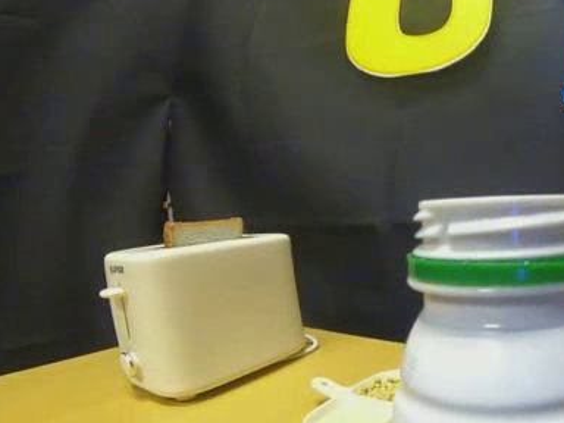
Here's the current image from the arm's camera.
How much extra distance from the camera does the surface at <479, 100> have compared with the surface at <134, 387>? Round it. Use a full sentence. Compared with the surface at <134, 387>, the surface at <479, 100> is farther from the lens by 0.14 meters.
Measure how much further back the surface at <315, 254> is relative to the small white dish at pixel <348, 420>. Round it. Use a full sentence. With the small white dish at pixel <348, 420> set to zero depth, the surface at <315, 254> sits at 0.54 meters.
how far away is the cream toaster at pixel <206, 307> from the camera in this shot
Round it. Use a full sentence. In camera coordinates, the cream toaster at pixel <206, 307> has a depth of 0.52 meters.
Can you estimate how far the surface at <328, 156> is from the cream toaster at pixel <206, 307>? Round it. Use a full sentence. The estimated distance from the surface at <328, 156> to the cream toaster at pixel <206, 307> is 0.46 meters.
Does the surface at <294, 379> or the surface at <229, 203> sit farther from the camera? Use a full sentence. Between the surface at <294, 379> and the surface at <229, 203>, the object deeper in the scene is the surface at <229, 203>.
which is nearer, the surface at <326, 348> or the surface at <328, 156>
Use a full sentence. Between the surface at <326, 348> and the surface at <328, 156>, the one more in the foreground is the surface at <326, 348>.
Taking depth into account, what's the distance between the small white dish at pixel <348, 420> and the surface at <326, 348>? Round it. Use a full sentence. Measured in 3D, the distance from the small white dish at pixel <348, 420> to the surface at <326, 348> is 0.26 meters.
